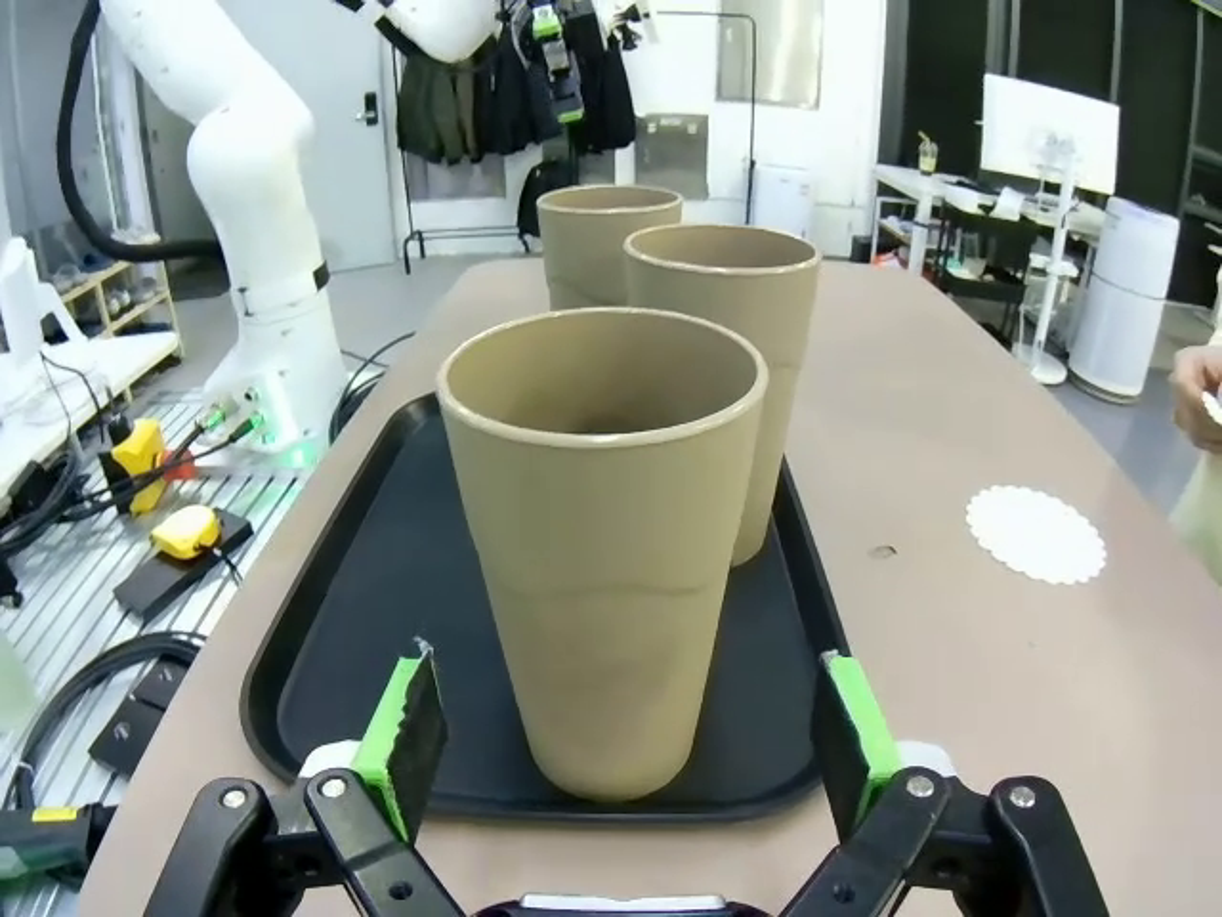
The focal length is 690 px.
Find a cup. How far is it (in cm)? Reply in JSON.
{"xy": [583, 381], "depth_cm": 22.2}
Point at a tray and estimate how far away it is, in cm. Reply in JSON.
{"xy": [388, 577], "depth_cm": 34.5}
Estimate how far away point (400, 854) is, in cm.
8.0
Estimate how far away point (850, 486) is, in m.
0.42
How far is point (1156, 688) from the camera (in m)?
0.26
